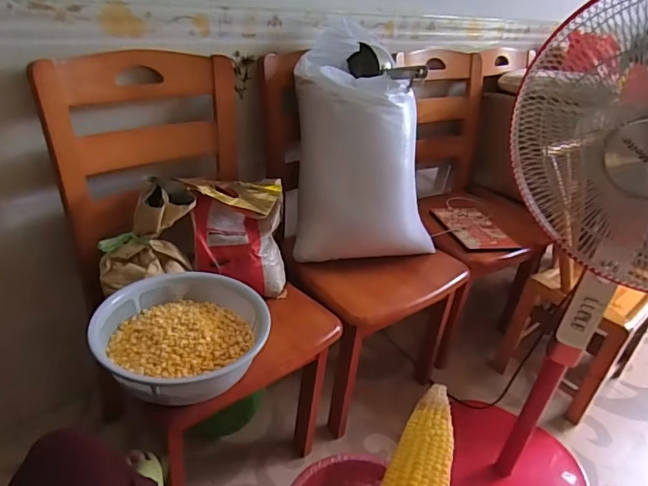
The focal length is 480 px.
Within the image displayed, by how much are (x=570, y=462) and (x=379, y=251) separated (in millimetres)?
727

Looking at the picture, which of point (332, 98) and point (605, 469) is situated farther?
point (605, 469)

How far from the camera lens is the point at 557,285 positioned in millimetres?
1324

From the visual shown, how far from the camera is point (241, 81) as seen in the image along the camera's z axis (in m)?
1.135

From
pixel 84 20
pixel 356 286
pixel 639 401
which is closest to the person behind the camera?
pixel 84 20

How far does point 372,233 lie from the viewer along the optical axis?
1.162m

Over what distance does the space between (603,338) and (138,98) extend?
4.187 ft

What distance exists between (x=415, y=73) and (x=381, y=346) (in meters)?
0.839

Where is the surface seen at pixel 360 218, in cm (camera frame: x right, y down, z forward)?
(8.6, -5.7, 113.9)

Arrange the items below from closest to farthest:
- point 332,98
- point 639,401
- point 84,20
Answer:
point 84,20 < point 332,98 < point 639,401

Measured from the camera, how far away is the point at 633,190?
0.620 metres

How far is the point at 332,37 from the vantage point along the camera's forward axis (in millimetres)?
1141

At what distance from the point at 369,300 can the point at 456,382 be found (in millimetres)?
462

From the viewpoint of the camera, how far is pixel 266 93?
1.123m

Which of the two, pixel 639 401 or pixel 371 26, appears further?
pixel 639 401

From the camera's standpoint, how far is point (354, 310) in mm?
1115

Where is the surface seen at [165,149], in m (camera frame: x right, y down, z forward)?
(-0.331, -0.196, 1.011)

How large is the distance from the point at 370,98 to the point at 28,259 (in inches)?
36.99

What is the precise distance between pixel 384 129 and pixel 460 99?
0.616 meters

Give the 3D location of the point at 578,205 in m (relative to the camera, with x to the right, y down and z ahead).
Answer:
(0.425, -0.063, 0.810)

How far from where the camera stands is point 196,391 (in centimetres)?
78.7

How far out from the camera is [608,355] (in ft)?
4.143

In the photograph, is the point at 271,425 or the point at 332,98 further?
the point at 271,425
